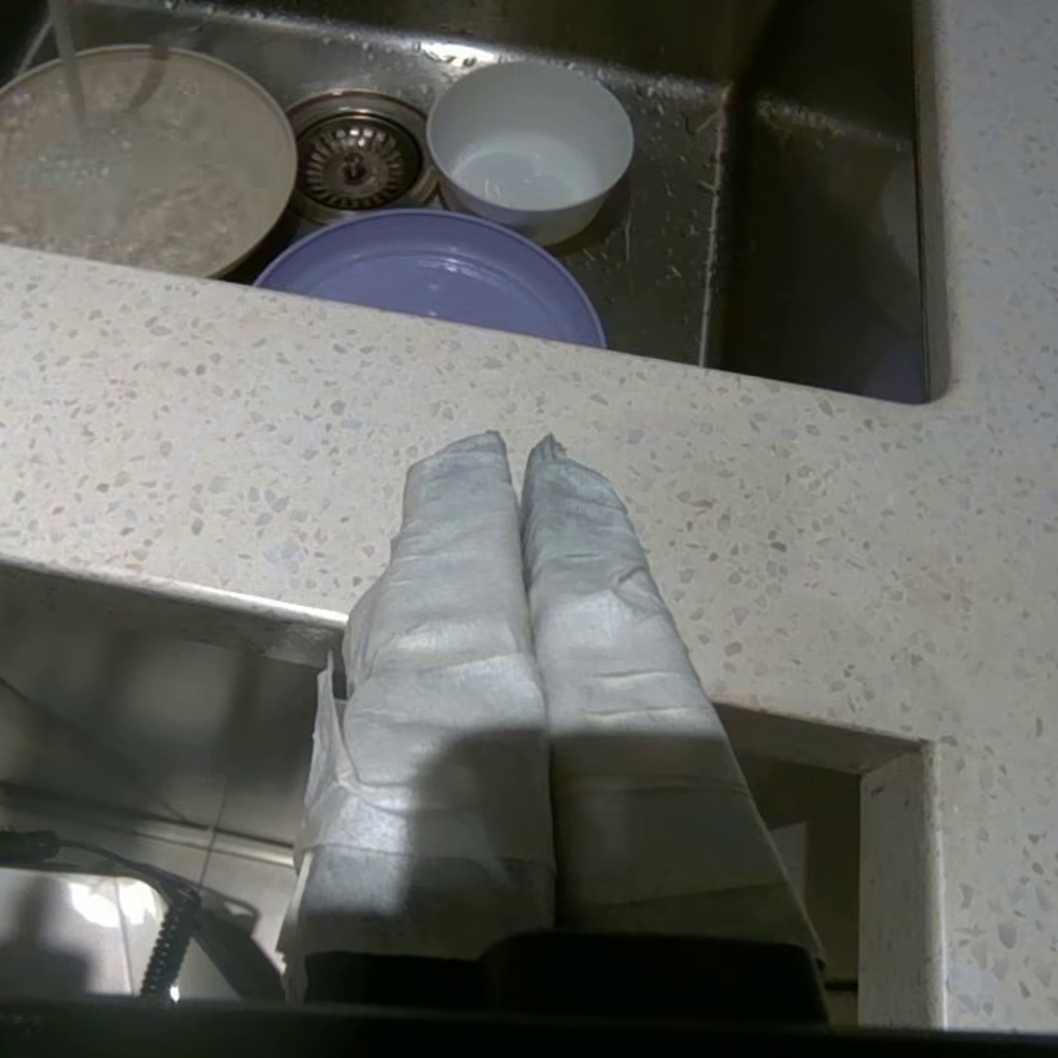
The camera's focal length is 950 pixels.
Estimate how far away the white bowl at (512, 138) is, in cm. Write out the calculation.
True span ≈ 12.0 cm
Edges: (435, 106), (616, 181)
Apparent span = √((616 - 435)² + (181 - 106)²) = 196 px
Distance = focal length · true span / apparent span = 950 · 12.0 / 196 = 58.2 cm
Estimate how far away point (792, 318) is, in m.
0.418
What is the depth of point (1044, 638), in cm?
23.6
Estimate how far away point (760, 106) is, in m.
0.562
